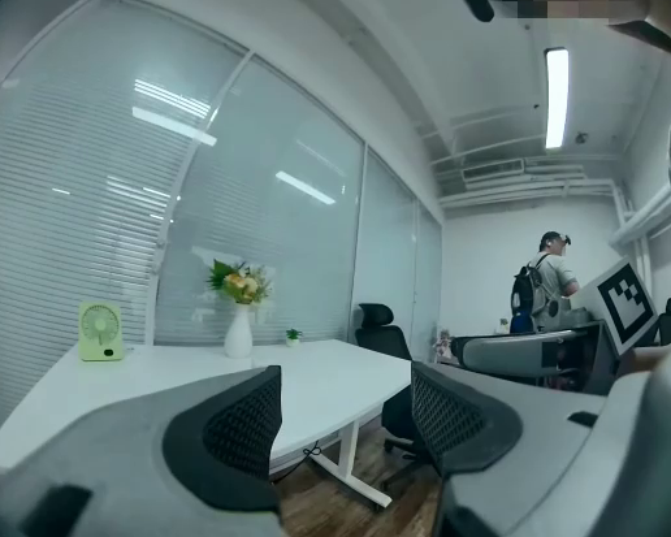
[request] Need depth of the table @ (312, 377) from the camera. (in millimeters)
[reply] 574 mm
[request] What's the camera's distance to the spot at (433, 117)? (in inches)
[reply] 78.7 in
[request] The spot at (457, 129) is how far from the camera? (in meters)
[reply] 2.053 m
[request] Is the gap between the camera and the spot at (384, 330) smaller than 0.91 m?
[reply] no
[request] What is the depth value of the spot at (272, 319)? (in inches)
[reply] 35.9 in
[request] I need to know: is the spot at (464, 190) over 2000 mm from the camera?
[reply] yes
